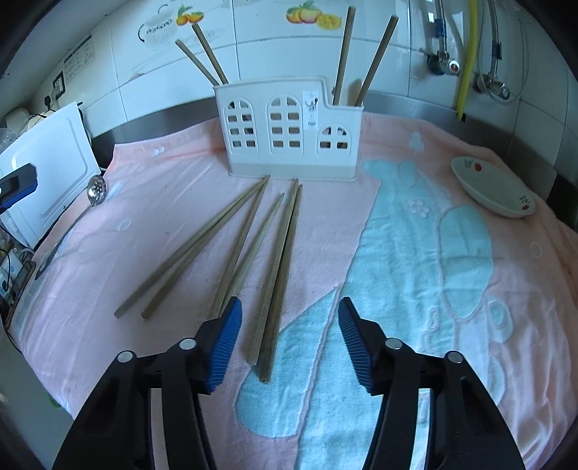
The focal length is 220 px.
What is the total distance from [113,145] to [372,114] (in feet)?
2.102

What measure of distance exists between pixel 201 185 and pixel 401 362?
32.9 cm

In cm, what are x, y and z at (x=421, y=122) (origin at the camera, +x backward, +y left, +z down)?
(-32.1, -25.5, -23.6)

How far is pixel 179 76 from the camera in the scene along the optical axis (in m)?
0.328

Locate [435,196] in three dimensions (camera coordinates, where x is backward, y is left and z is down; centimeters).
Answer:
(-26.9, -21.6, -7.3)

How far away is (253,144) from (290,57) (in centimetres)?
21.7

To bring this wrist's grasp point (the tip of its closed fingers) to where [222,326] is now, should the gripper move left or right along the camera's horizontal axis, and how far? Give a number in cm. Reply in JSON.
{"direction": "left", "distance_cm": 3.0}

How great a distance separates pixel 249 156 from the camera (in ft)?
0.961

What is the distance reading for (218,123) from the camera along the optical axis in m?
0.370

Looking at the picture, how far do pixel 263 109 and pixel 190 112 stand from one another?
0.244 m

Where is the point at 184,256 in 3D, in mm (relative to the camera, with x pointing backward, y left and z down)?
(-211, 107, 10)

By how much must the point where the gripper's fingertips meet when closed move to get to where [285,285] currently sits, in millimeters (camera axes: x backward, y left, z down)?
(-53, 3, -4)

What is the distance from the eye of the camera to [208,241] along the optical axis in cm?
22.5

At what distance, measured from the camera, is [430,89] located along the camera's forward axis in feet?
0.950

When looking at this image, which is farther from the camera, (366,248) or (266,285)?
(366,248)

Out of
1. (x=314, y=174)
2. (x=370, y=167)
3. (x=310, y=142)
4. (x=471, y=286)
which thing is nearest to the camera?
(x=471, y=286)

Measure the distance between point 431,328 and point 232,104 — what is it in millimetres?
325

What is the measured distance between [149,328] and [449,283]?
0.896 ft

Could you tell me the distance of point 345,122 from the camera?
0.236 m

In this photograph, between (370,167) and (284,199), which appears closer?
(284,199)

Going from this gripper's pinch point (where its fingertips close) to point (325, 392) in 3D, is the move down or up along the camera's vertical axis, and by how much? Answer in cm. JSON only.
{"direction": "down", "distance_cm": 5.9}

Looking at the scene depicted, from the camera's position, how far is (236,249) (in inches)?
8.34

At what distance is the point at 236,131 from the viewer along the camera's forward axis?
10.63 inches

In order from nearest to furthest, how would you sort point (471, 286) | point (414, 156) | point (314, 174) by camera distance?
point (471, 286)
point (314, 174)
point (414, 156)

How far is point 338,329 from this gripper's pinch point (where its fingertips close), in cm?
5.0

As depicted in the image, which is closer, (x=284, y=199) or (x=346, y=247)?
(x=346, y=247)

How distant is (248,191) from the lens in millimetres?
284
